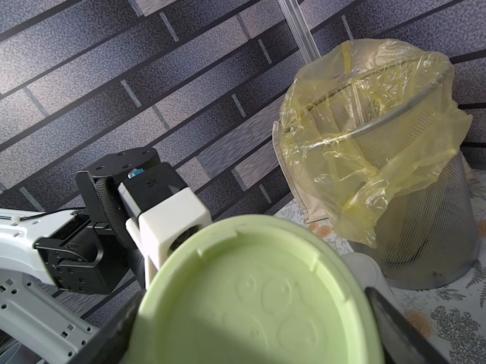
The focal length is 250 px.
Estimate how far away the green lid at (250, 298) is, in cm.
8.1
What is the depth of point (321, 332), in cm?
7.8
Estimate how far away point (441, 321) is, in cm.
32.5
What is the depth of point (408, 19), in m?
0.51
